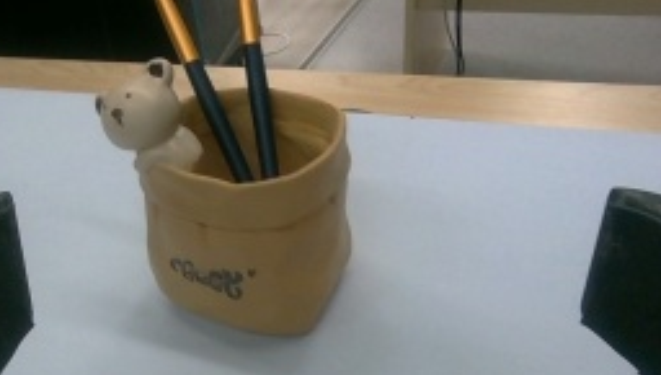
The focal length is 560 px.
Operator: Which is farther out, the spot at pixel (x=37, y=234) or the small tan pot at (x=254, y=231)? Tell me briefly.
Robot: The spot at pixel (x=37, y=234), I'd say.
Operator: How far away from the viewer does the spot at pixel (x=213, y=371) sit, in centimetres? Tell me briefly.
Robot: Maybe 20.9 centimetres.
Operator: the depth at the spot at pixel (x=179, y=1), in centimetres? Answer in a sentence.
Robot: Its depth is about 150.9 centimetres.
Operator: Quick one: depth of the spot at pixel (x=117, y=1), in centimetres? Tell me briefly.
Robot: Close to 136.6 centimetres.
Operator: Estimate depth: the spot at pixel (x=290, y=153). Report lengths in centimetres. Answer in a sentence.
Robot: That's 23.4 centimetres.
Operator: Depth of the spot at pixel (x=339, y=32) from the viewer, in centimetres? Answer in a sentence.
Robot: I'd estimate 235.6 centimetres.
